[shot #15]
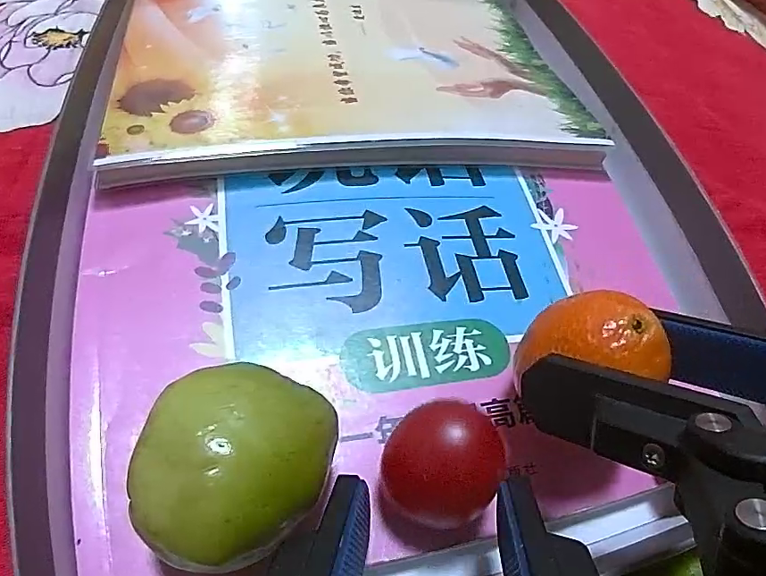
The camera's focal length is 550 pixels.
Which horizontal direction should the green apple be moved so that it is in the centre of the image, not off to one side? Right
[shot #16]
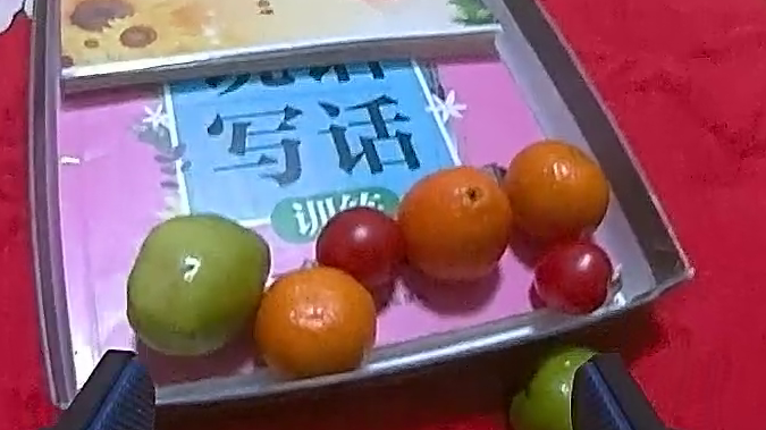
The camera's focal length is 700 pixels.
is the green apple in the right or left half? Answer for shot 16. Left
